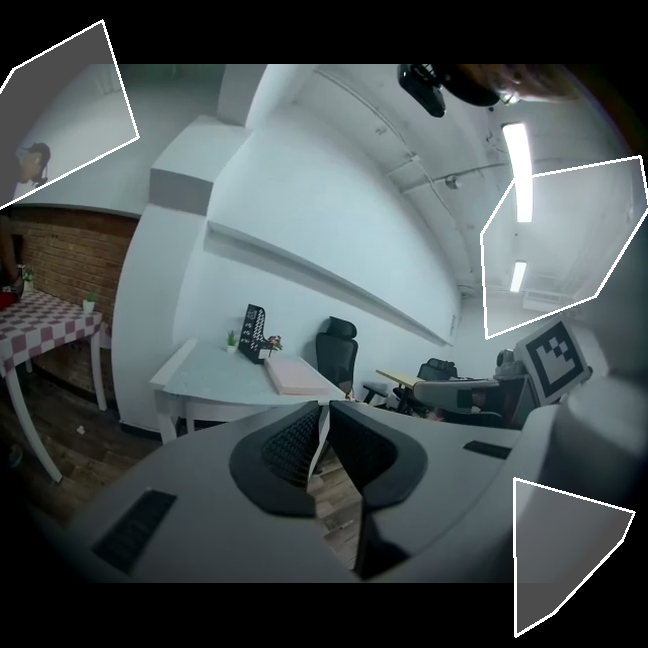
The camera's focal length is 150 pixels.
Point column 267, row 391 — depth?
546 mm
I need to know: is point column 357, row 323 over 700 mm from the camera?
Yes
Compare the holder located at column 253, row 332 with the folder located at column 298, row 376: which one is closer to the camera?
The folder
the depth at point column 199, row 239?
665 mm
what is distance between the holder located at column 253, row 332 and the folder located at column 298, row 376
430 mm
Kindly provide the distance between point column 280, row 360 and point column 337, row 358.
634 mm
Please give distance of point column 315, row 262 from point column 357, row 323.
826 mm
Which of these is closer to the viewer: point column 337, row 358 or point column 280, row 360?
Point column 280, row 360
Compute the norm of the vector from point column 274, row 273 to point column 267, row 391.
863 mm
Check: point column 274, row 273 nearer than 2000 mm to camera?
Yes
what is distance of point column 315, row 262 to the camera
1084 mm
